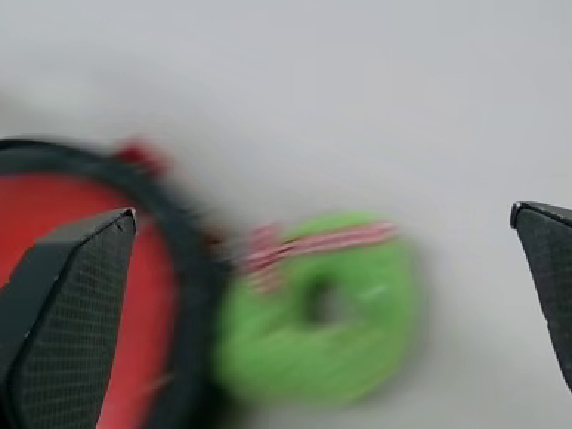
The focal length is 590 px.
Give the depth of the spot at x=229, y=343 relative to the camera.
A. 8.7 cm
B. 12.9 cm
C. 5.8 cm
D. 19.1 cm
Answer: D
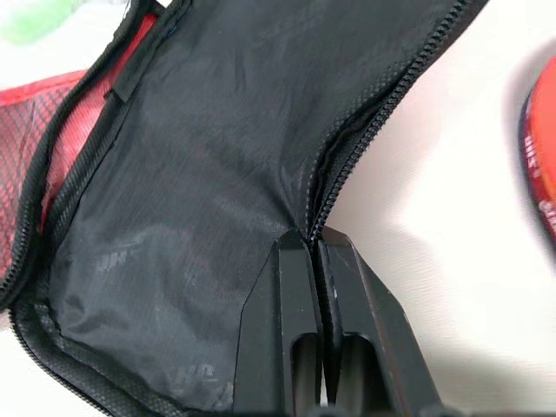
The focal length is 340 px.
Give the depth of the spot at x=307, y=261 relative to the camera.
A. 21.5 cm
B. 12.5 cm
C. 7.3 cm
Answer: C
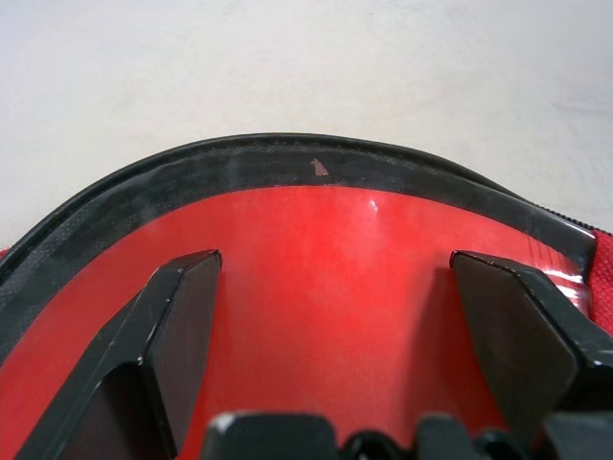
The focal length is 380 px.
Give the depth of the spot at x=589, y=293 relative to the camera.
A. 79.4 cm
B. 20.1 cm
C. 10.1 cm
D. 39.9 cm
Answer: C
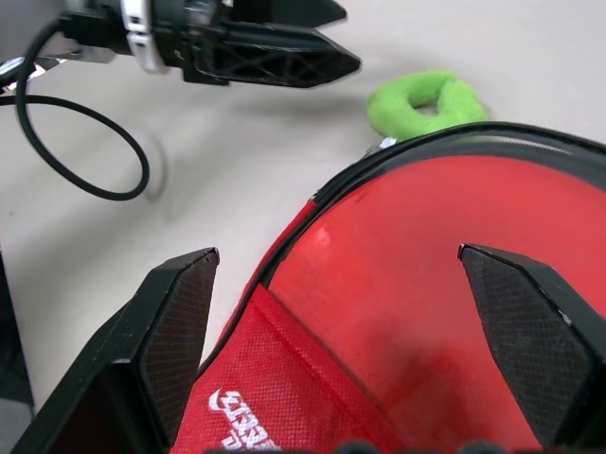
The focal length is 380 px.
Give the depth of the spot at x=547, y=384 relative to the camera.
A. 6.8 cm
B. 12.6 cm
Answer: A
